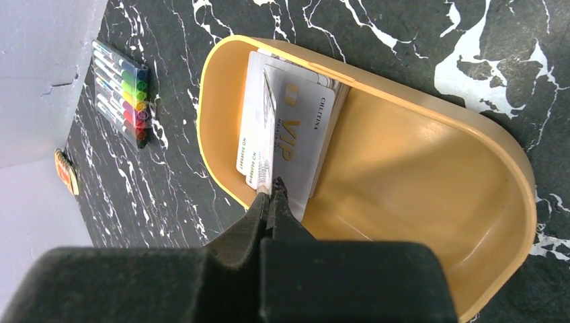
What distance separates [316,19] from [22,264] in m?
0.863

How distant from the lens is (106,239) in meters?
0.634

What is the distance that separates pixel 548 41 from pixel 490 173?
5.5 cm

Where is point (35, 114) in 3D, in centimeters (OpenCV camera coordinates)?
(-47.2, -9.5, 54.5)

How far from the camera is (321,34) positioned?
17.5 cm

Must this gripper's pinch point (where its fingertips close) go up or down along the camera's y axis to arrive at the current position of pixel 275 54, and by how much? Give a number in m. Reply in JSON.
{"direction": "up", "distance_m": 0.073}

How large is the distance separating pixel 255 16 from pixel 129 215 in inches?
16.54

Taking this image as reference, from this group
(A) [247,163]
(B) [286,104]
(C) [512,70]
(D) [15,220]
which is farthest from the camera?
(D) [15,220]

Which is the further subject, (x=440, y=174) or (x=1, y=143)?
(x=1, y=143)

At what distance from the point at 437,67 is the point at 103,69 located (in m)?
0.408

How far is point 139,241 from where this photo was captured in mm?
487

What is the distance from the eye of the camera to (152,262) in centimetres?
3.2

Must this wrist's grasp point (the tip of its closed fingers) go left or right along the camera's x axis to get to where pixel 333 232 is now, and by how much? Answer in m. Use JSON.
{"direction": "right", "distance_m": 0.039}

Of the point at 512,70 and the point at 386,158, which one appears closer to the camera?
the point at 512,70

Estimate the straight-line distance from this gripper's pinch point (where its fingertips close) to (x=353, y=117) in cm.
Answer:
6.7

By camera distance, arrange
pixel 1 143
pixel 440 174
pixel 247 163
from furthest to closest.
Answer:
1. pixel 1 143
2. pixel 247 163
3. pixel 440 174

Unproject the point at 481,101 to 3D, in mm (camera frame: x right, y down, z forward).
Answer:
(88, -28, 130)

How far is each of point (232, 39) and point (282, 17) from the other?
1.78 inches

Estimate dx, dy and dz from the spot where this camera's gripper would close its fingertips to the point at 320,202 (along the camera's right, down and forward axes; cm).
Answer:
(3.1, 0.8, 4.8)

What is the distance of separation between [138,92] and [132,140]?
0.068 m

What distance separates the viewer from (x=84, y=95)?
50.5 cm

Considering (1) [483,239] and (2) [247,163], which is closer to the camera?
(1) [483,239]

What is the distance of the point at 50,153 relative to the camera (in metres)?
0.728

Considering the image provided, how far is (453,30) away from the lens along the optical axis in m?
0.131

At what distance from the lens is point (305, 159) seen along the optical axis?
0.550 ft

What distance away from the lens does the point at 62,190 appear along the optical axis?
2.513ft

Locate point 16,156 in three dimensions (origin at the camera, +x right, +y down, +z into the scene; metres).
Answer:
(-0.628, -0.019, 0.673)
